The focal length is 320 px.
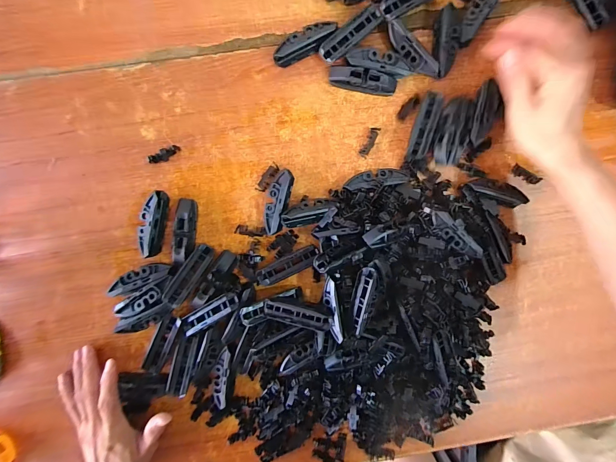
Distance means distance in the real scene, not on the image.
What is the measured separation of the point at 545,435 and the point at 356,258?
2.512 ft

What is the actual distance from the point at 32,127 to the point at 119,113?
9.6 centimetres

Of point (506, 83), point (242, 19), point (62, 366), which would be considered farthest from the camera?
point (62, 366)

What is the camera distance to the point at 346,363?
14.27 inches

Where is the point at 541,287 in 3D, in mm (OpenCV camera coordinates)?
(285, 68, 390)

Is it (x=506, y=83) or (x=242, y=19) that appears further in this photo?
(x=242, y=19)

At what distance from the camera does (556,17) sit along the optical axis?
0.29m

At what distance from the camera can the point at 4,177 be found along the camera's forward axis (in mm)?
342

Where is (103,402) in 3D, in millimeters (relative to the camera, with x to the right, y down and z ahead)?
(-213, 178, 333)

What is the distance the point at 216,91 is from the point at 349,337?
30.2 centimetres

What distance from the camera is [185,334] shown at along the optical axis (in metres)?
0.36

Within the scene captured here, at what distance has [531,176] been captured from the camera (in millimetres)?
369

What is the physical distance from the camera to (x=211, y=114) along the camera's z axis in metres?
0.35

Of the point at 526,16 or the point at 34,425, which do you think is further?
the point at 34,425

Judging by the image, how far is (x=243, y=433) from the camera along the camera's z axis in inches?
14.92

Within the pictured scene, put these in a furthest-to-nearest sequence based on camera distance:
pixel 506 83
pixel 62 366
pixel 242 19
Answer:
pixel 62 366 > pixel 242 19 > pixel 506 83

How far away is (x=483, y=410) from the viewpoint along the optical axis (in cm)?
40.2

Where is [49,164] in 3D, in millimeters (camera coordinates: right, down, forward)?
(-280, -72, 348)

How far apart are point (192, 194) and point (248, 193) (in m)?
0.06

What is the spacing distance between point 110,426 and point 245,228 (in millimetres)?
250

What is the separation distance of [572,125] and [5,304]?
60.0 cm

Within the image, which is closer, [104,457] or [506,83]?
[506,83]

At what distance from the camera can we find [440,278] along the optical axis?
1.127ft
